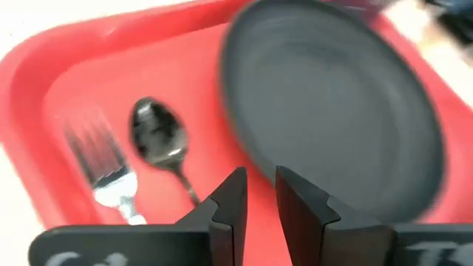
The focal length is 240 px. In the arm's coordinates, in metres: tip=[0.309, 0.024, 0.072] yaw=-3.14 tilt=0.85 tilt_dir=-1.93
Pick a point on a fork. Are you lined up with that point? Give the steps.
Fork: at (107, 171)
Spot straight below the gripper: (214, 202)
Offset right in the picture ≈ -0.073 m
Offset up in the picture ≈ 0.016 m
Picture right, in the arm's axes = (cos(yaw), sin(yaw)) = (cos(-3.14), sin(-3.14)) = (-1.000, -0.002)
Picture up, in the arm's axes = (-sin(yaw), cos(yaw)) = (0.002, -1.000)
Move = offset right * picture right + offset up * picture up = -0.073 * (-1.000, -0.002) + 0.016 * (0.002, -1.000) = (0.073, -0.016) m
New position = tip + move = (0.309, 0.024) + (0.073, -0.016) = (0.382, 0.008) m
Length of the move = sqrt(0.073^2 + (-0.016)^2) = 0.075 m
Lined up (within 0.02 m)? 0.075 >= 0.02, so no
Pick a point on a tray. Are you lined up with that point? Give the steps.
Tray: at (134, 55)
Spot straight below the gripper: (214, 202)
Offset right in the picture ≈ -0.074 m
Offset up in the picture ≈ 0.114 m
Picture right, in the arm's axes = (cos(yaw), sin(yaw)) = (cos(-3.14), sin(-3.14)) = (-1.000, -0.002)
Picture up, in the arm's axes = (-sin(yaw), cos(yaw)) = (0.002, -1.000)
Move = offset right * picture right + offset up * picture up = -0.074 * (-1.000, -0.002) + 0.114 * (0.002, -1.000) = (0.074, -0.114) m
New position = tip + move = (0.309, 0.024) + (0.074, -0.114) = (0.383, -0.090) m
Length of the move = sqrt(0.074^2 + (-0.114)^2) = 0.136 m
Lined up (within 0.02 m)? 0.136 >= 0.02, so no
